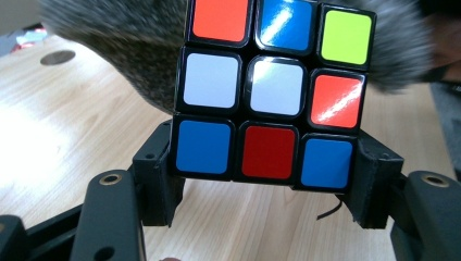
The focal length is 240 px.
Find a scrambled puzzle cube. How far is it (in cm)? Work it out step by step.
Location: (274, 61)
Opposite edges: (177, 81), (362, 101)
Apparent size = sqrt((362 - 177)^2 + (101 - 81)^2) = 186 px
True size: about 6.2 cm
Distance = focal length * true size / apparent size = 240 * 6.2 / 186 = 8.0 cm
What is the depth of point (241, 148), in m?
0.08
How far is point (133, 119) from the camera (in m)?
0.26
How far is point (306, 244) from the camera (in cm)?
16.4
